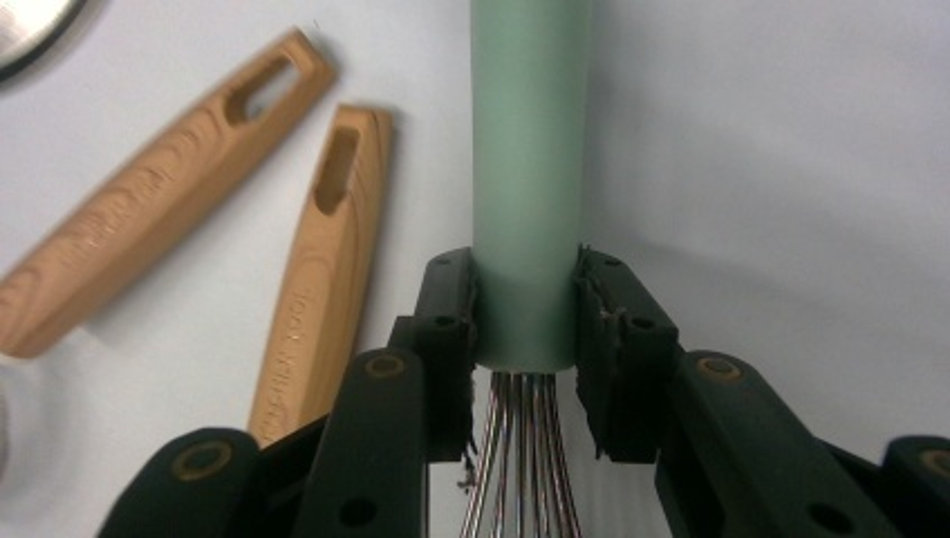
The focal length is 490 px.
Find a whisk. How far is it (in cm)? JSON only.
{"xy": [529, 32], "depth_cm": 8.1}
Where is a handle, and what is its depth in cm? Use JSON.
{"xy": [144, 209], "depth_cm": 12.8}
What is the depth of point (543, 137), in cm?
8.5
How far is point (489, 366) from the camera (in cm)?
9.6
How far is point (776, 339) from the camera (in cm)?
11.3
